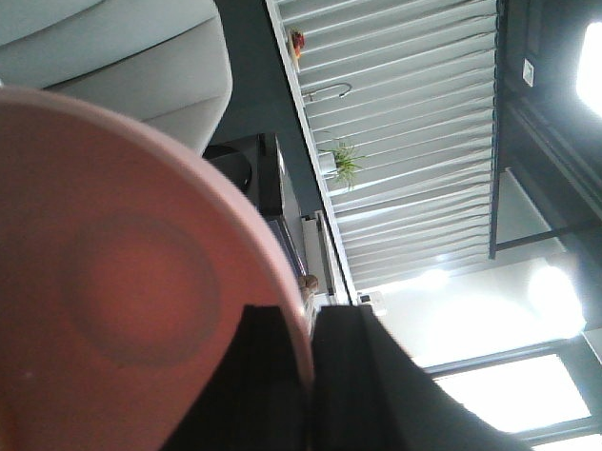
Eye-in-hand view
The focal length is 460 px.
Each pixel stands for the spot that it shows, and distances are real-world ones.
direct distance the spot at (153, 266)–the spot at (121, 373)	1.7 in.
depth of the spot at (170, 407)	6.4 in.
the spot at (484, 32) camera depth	98.7 in.
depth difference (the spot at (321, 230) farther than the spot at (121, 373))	72.8 in.
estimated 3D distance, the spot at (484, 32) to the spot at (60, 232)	109.7 in.
